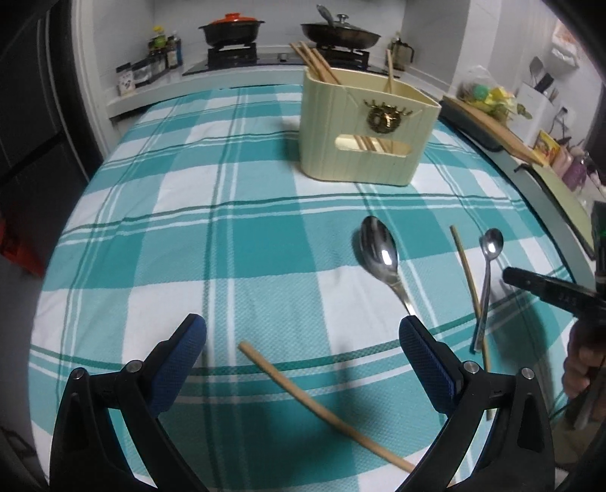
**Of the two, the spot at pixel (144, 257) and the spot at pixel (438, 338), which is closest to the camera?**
the spot at pixel (438, 338)

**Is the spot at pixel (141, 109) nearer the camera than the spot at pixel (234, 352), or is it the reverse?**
the spot at pixel (234, 352)

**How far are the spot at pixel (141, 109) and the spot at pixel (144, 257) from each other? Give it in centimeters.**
61.1 centimetres

